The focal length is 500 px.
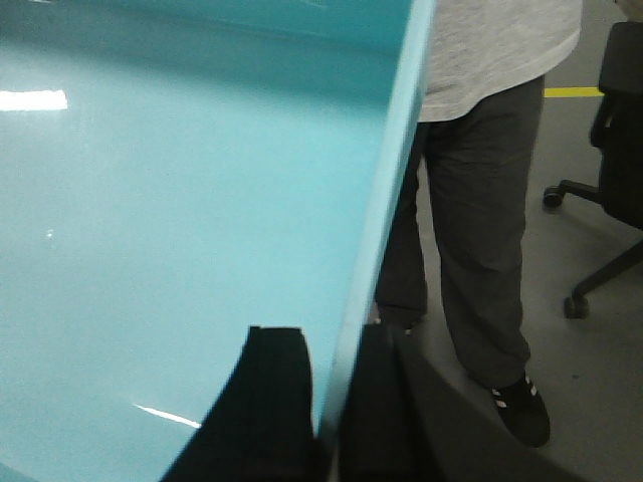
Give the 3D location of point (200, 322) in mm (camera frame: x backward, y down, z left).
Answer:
(-216, 43, 52)

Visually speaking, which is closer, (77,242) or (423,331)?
(77,242)

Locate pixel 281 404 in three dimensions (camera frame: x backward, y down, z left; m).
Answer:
(-0.083, 0.030, 0.007)

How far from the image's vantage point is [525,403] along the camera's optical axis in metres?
1.140

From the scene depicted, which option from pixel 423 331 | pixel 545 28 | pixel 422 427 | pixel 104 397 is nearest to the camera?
pixel 422 427

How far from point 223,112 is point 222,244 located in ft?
0.194

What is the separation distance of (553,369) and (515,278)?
47.3 cm

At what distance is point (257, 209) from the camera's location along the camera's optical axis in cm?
22.0

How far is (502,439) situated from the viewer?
7.1 centimetres

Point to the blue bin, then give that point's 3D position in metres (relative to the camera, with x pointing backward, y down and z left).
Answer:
(182, 192), at (-0.223, -0.014, 0.062)

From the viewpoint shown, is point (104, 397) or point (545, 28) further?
point (545, 28)

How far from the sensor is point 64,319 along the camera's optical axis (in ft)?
0.724

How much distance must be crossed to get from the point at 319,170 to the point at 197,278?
7.2 centimetres

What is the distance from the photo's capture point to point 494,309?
3.173 ft

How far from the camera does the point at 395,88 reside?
4.80 inches

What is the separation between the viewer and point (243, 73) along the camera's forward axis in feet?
0.722

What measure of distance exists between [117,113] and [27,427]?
0.140 metres

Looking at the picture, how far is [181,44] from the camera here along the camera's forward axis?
23.2cm
